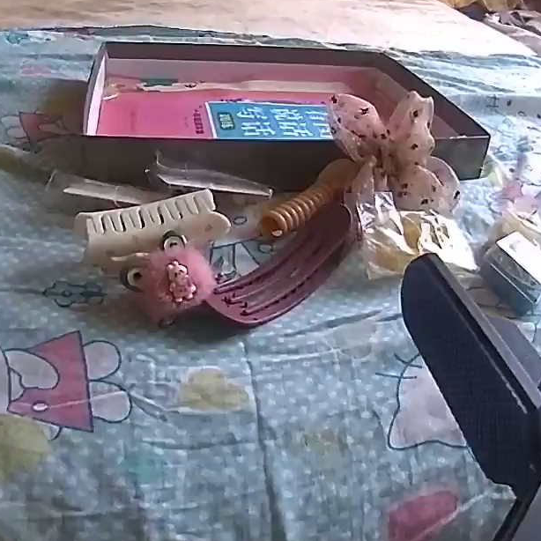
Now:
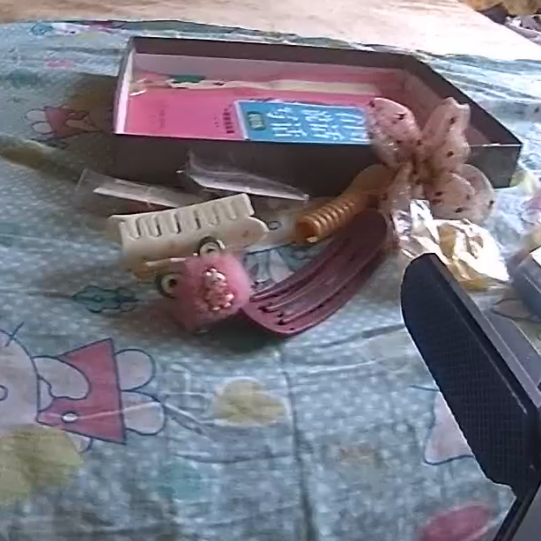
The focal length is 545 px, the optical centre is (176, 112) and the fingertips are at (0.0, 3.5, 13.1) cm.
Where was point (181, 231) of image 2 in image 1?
[145, 226]
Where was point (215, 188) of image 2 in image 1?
[180, 186]
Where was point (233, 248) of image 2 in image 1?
[196, 242]
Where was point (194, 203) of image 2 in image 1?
[158, 199]
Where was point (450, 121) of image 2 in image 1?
[414, 114]
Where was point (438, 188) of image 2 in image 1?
[403, 180]
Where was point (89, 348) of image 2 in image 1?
[58, 340]
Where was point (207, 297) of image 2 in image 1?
[170, 289]
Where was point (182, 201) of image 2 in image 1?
[148, 198]
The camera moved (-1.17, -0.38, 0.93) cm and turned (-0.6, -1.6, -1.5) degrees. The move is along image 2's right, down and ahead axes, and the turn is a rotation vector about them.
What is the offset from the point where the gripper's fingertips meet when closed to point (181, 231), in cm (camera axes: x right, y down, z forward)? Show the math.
Match in image 1: (145, 226)
Lens distortion: small
Without the rotation = (145, 226) rotated by (0.6, 1.6, 1.5) degrees = (157, 219)
Shift in x = 157 - 181 = -24 px
Pixels from centre = 157 - 176 = -19 px
Depth = (focal length * move right - pixels from centre * move ahead) / shift = (545 * (-1.17) - (-19) * 0.93) / (-24) = (-637.65 - (-17.67)) / (-24) = -619.98 / (-24) = 25.8 cm
Right of the camera = (x - centre x) * depth / focal length = (181 - 176) * 25.8 / 545 = 0.2 cm
Down from the camera = (y - centre y) * depth / focal length = (231 - 112) * 25.8 / 545 = 5.6 cm
From the fingertips = (right, down, depth) - fingertips = (0.2, 5.6, 25.8) - (0.0, 3.5, 13.1) = (0.2, 2.1, 12.7) cm
Is that point where the fingertips would close? no
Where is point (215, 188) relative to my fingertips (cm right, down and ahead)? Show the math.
Match in image 1: (180, 186)
Lens distortion: small
Without the rotation = (180, 186) rotated by (0.6, 1.6, 1.5) degrees = (193, 181)
Shift in x = 193 - 215 = -22 px
Pixels from centre = 193 - 176 = 17 px
Depth = (focal length * move right - pixels from centre * move ahead) / shift = (545 * (-1.17) - 17 * 0.93) / (-22) = (-637.65 - 15.81) / (-22) = -653.46 / (-22) = 29.7 cm
Right of the camera = (x - centre x) * depth / focal length = (215 - 176) * 29.7 / 545 = 2.1 cm
Down from the camera = (y - centre y) * depth / focal length = (188 - 112) * 29.7 / 545 = 4.1 cm
From the fingertips = (right, down, depth) - fingertips = (2.1, 4.1, 29.7) - (0.0, 3.5, 13.1) = (2.1, 0.6, 16.6) cm
Is that point where the fingertips would close? no
